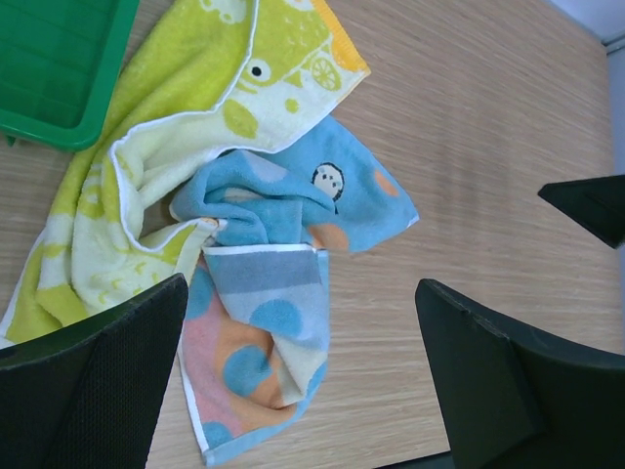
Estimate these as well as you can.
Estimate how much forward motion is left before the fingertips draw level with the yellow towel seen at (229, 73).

approximately 243 mm

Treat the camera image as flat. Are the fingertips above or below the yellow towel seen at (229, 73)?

below

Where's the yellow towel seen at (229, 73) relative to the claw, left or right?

left

